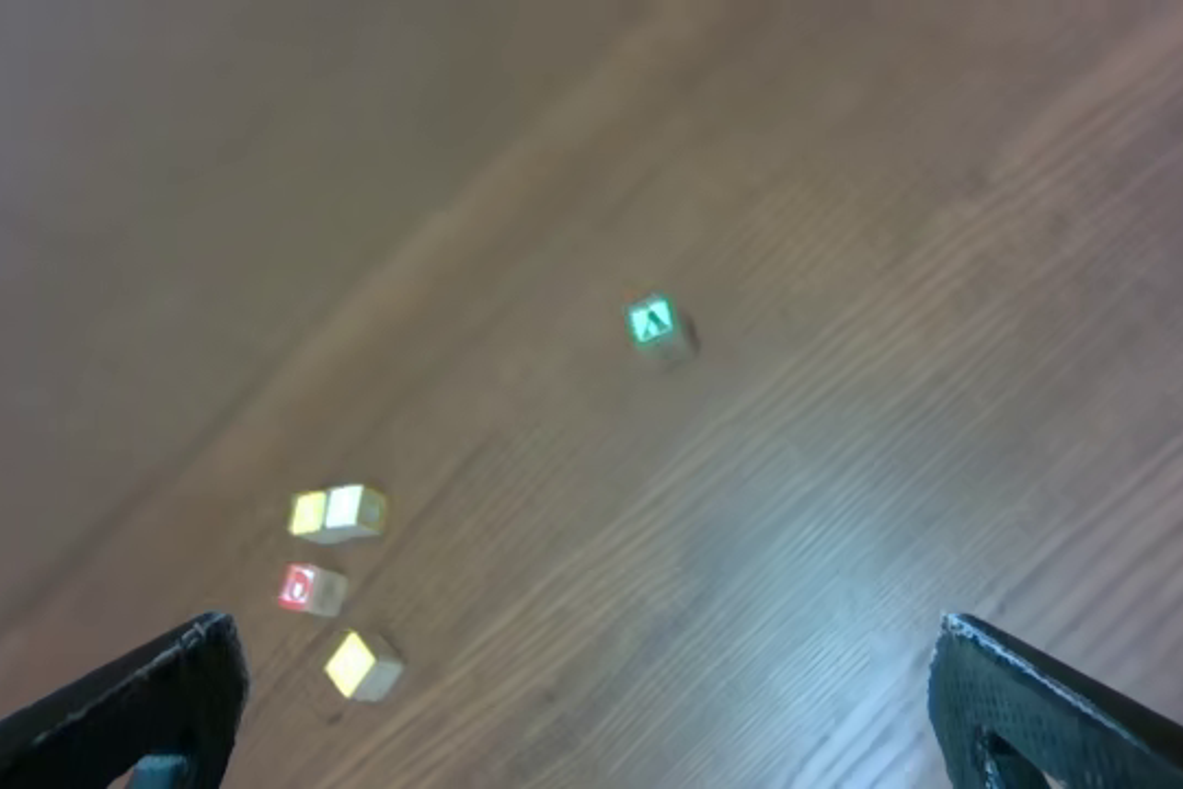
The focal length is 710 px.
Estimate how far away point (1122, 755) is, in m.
0.062
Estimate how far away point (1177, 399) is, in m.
0.321
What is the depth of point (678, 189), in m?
0.528
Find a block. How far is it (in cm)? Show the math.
Position in the image: (362, 667)
Endpoints: (337, 651), (391, 685)
Size in pixels = sqrt((391 - 337)^2 + (685 - 651)^2) = 64 px
True size ≈ 4.1 cm
Depth = focal length * true size / size in pixels = 710 * 4.1 / 64 = 45.5 cm
